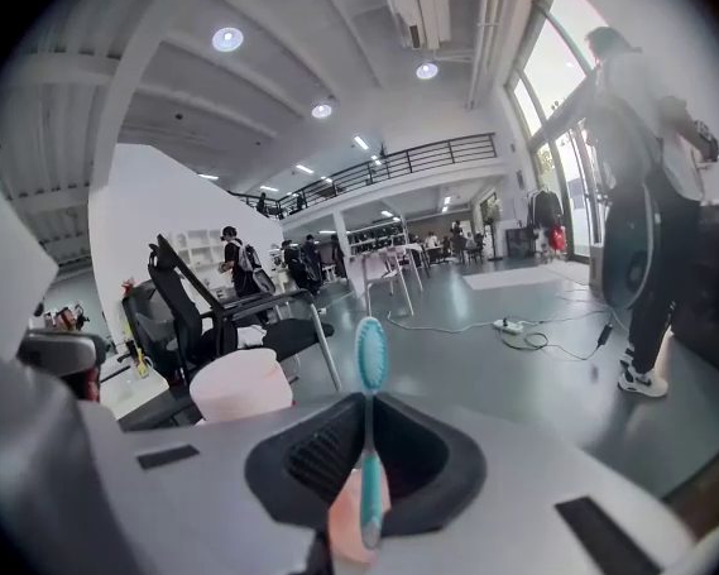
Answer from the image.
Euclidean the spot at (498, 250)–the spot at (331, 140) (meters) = 5.59
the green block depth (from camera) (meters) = No green block in this image
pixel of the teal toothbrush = (368, 437)
